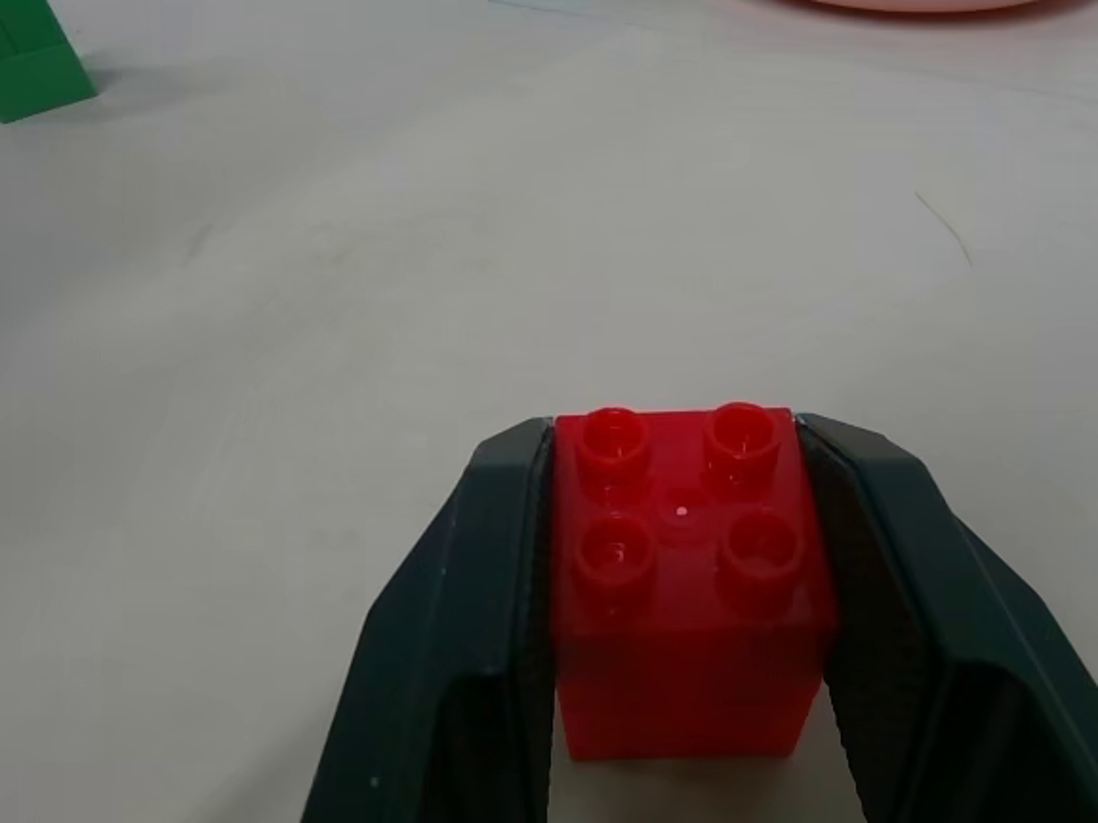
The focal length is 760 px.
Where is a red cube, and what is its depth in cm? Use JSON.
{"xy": [692, 574], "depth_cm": 7.5}
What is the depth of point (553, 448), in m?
0.09
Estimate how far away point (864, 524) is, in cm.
6.9
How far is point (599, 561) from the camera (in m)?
0.07
